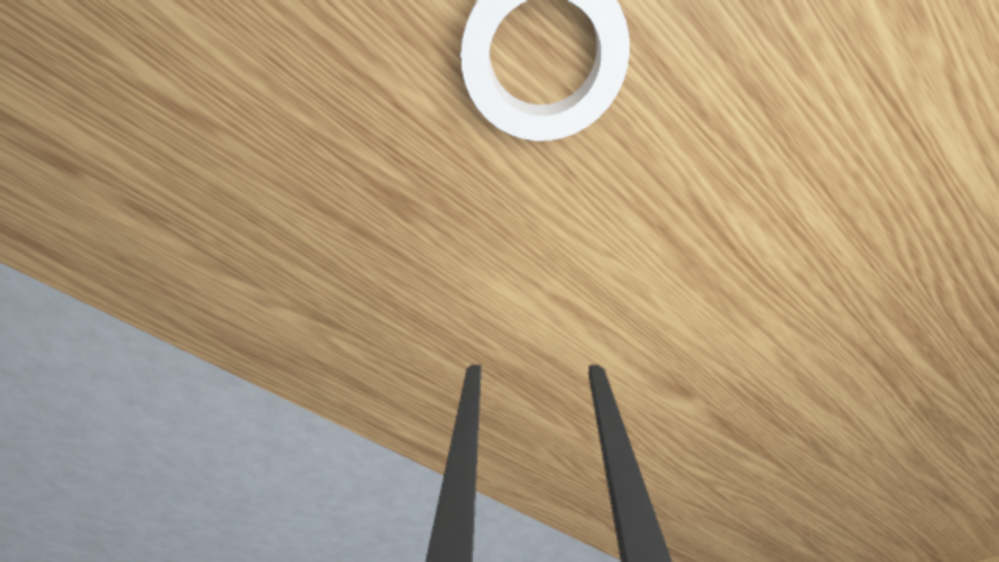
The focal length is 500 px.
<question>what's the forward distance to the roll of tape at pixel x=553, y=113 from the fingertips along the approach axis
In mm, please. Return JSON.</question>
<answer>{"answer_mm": 258}</answer>
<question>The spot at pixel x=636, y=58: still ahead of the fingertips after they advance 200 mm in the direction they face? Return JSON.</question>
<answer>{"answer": true}</answer>
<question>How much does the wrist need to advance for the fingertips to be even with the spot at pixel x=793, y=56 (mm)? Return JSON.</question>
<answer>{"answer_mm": 275}</answer>
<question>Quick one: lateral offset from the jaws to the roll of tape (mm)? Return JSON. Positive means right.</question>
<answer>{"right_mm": 27}</answer>
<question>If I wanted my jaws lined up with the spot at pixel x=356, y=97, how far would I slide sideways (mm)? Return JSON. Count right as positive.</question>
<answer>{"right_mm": -120}</answer>
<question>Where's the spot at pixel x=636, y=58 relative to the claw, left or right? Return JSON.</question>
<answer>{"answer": "right"}</answer>
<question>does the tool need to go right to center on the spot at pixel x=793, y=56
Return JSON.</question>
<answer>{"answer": true}</answer>
